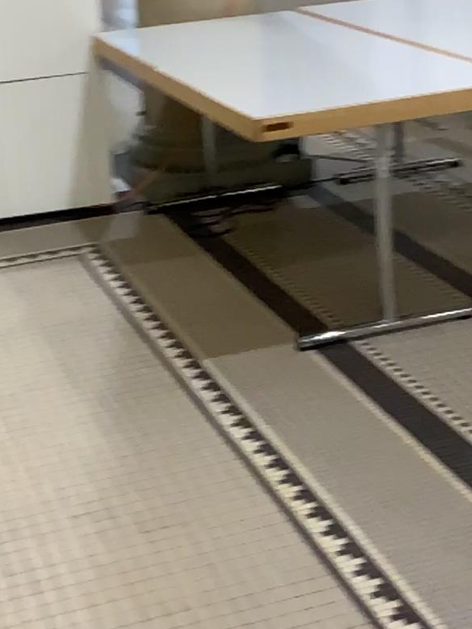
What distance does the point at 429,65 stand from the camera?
3.86m

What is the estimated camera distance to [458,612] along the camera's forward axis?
2563mm

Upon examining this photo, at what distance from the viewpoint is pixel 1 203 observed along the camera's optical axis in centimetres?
483

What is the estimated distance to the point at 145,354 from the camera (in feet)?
12.4

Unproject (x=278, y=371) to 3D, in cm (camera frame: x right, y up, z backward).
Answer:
(12, -16, -362)

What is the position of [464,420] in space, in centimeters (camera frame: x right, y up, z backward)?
(57, -26, -329)

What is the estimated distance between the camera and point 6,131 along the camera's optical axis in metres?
4.80

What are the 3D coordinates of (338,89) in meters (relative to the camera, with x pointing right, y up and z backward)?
(0.29, 0.63, -3.58)

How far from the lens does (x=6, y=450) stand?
3.27 meters

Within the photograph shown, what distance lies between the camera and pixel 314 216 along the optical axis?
4.82 metres

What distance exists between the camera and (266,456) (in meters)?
3.17

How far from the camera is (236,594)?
2663 millimetres
